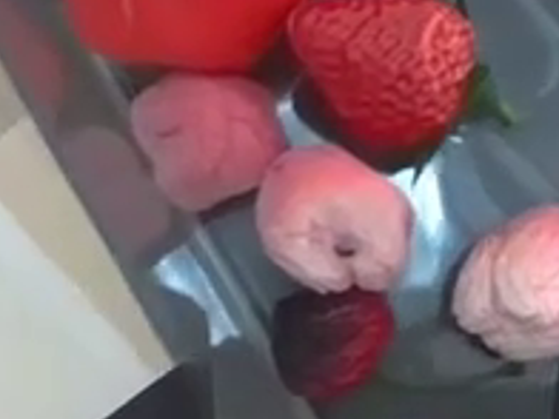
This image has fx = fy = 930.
<question>distance from camera to point <86, 292> in cm?</question>
<answer>20.1 cm.</answer>
<question>Determine whether point <69, 138> is positioned at a distance of less than 42 cm from the camera.</question>
<answer>Yep.</answer>
<question>how far point <434, 32> from point <417, 414>
Answer in cm.</question>
<answer>8.0 cm.</answer>
<question>Estimate how far from the lens point <172, 89> is. Answer in cm.</question>
<answer>17.9 cm.</answer>
<question>Tell me how far it is between point <69, 138> and point <86, 292>. Answer in cm.</question>
<answer>3.4 cm.</answer>
<question>Tell me how far it is between point <355, 4> and point <312, 166>. Answer in cm.</question>
<answer>3.2 cm.</answer>
<question>Is point <355, 4> more distant from the camera than 10 cm?</question>
<answer>Yep.</answer>
<question>How far into the scene is point <312, 166>, counting from the camera in cm?</question>
<answer>17.5 cm.</answer>
